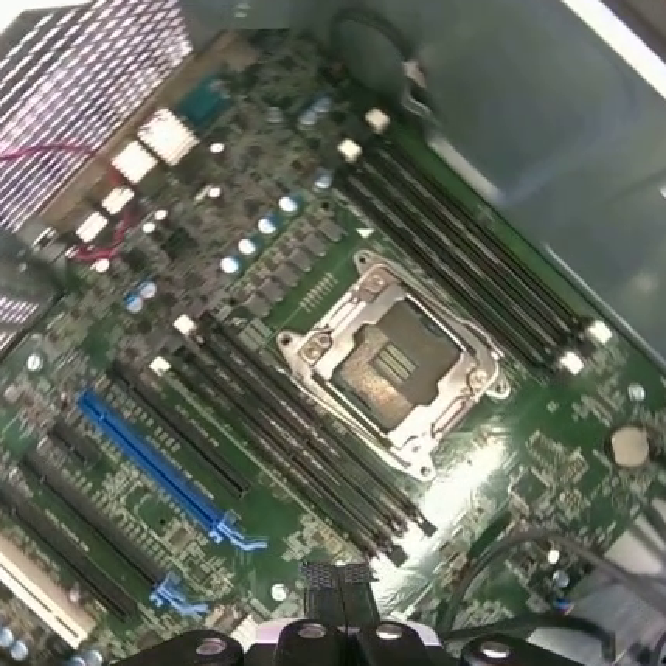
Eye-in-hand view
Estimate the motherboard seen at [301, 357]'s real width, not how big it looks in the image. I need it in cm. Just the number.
31.9
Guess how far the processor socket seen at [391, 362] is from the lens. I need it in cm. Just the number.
30.5
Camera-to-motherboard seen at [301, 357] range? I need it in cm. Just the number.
30.2
